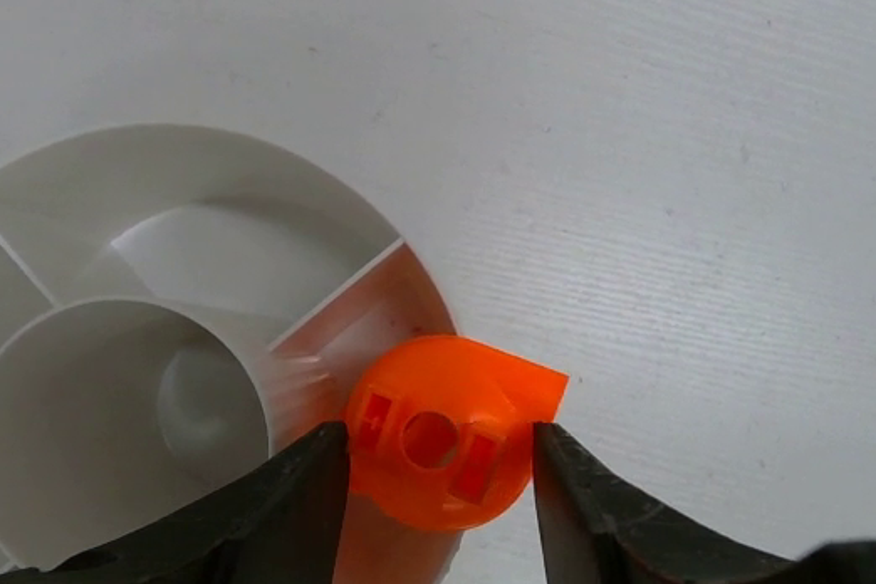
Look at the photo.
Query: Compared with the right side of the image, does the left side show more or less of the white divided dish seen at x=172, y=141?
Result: more
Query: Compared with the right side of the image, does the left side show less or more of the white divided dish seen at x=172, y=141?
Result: more
